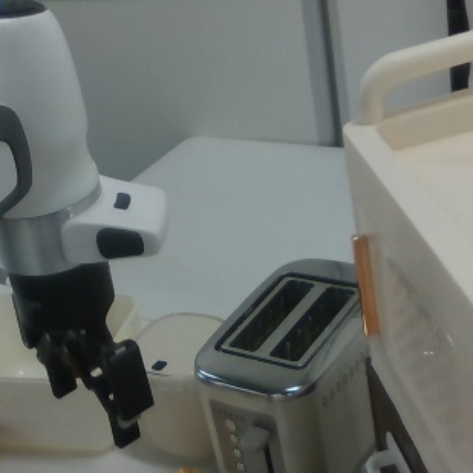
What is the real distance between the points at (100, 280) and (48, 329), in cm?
5.3
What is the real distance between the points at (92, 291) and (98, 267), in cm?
1.8
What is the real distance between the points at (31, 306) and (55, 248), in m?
0.06
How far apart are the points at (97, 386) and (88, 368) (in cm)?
1.7
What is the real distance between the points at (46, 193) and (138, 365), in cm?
14.9
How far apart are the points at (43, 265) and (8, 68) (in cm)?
14.0
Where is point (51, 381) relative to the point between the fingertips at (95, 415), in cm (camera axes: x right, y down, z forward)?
-3.9, -2.7, 1.5
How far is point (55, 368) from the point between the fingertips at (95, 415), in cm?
5.3
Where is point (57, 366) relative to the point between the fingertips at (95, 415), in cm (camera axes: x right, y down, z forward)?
-3.3, -4.0, 1.1
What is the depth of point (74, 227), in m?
0.62
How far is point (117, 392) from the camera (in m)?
0.68
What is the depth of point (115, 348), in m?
0.68
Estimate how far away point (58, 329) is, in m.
0.68
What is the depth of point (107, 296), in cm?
68.8
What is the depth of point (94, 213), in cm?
63.0
